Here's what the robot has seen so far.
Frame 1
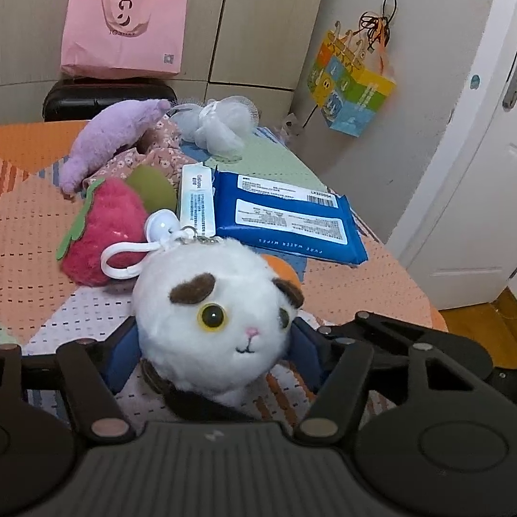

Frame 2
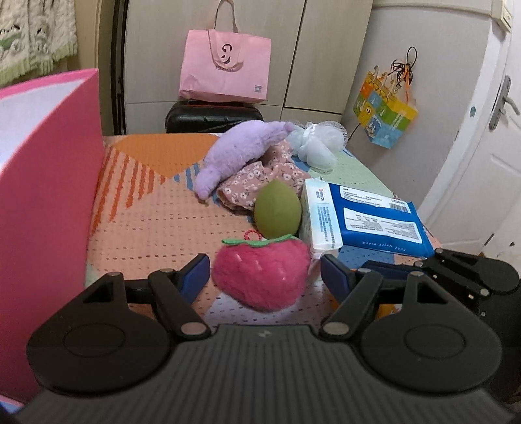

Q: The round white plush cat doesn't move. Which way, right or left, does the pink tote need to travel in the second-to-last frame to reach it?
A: Right.
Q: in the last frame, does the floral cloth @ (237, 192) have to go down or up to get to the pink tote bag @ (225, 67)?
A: Up.
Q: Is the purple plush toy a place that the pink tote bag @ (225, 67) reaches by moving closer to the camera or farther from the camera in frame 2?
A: Closer.
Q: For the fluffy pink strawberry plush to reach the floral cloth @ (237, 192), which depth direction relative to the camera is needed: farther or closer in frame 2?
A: Farther.
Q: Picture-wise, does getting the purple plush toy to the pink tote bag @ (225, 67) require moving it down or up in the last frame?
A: Up.
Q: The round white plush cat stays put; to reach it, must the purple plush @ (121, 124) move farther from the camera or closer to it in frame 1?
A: Closer.
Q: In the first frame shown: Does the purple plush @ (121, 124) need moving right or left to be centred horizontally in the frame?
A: Right.
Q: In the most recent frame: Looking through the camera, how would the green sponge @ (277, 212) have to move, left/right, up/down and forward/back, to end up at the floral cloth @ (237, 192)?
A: 3.2 cm left, 1.6 cm up, 1.6 cm forward.
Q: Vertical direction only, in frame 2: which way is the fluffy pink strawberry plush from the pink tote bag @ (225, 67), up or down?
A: Down.
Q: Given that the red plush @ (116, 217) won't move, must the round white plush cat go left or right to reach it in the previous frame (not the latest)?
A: Left.
